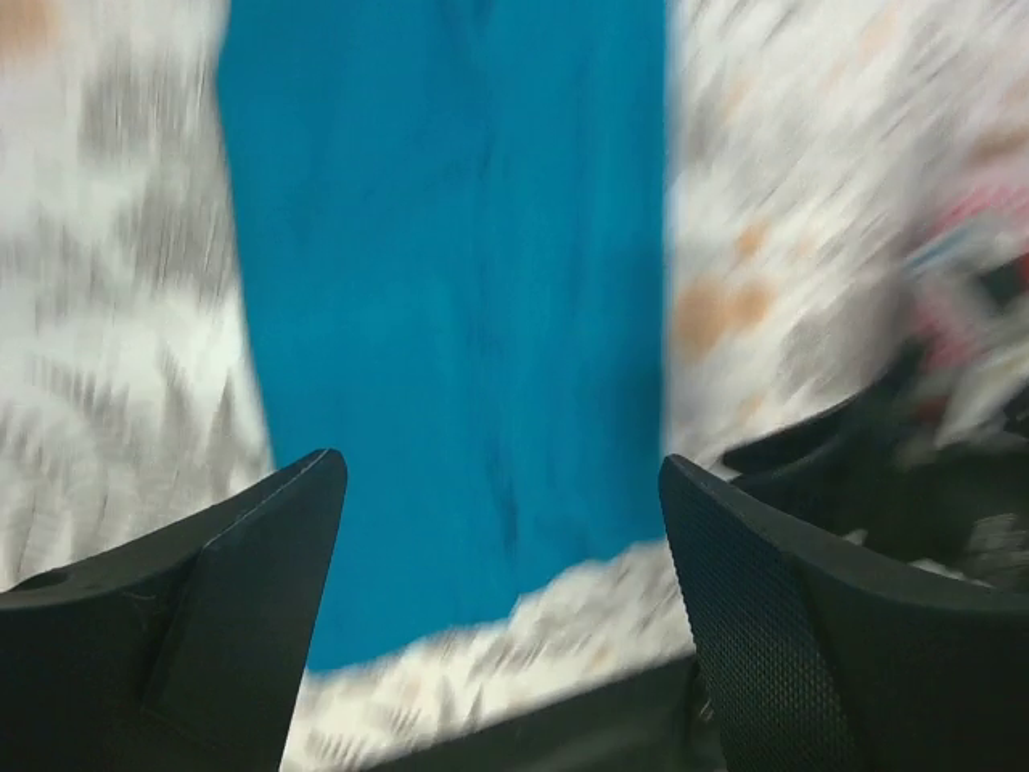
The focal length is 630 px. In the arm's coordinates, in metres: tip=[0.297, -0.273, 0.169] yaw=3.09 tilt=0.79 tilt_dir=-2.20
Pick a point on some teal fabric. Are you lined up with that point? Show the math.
Teal fabric: at (444, 161)
Where the gripper would land if it went straight down: (340, 366)
Offset right in the image ≈ 0.045 m
Offset up in the image ≈ 0.083 m
Image right, in the arm's axes = (cos(yaw), sin(yaw)) = (cos(3.09), sin(3.09)) = (-0.999, 0.052)
Image up, in the arm's axes = (-sin(yaw), cos(yaw)) = (-0.052, -0.999)
Move = offset right * image right + offset up * image up = 0.045 * (-0.999, 0.052) + 0.083 * (-0.052, -0.999) = (-0.049, -0.081) m
Goal = tip + move = (0.297, -0.273) + (-0.049, -0.081) = (0.248, -0.354) m
Length of the move = sqrt((-0.049)^2 + (-0.081)^2) = 0.095 m
Lined up (within 0.02 m)? 0.095 >= 0.02, so no
